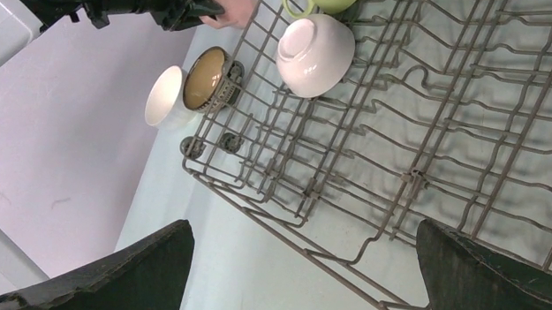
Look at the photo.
(1) The dish rack seen at 476,136 sits toward which compass direction, east or west, if this photo was taken with the camera level and looking north?
Solution: east
(2) Suppose the planner mirrors the frame horizontally. Which side, left or right, holds the dish rack seen at 476,136?
Solution: left
